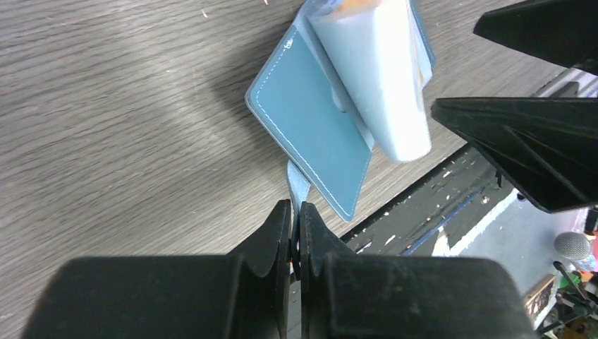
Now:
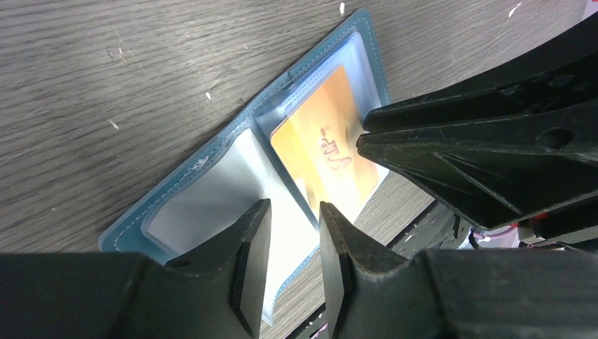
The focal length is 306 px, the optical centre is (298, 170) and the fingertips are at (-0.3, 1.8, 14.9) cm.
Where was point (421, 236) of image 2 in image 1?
[461, 176]
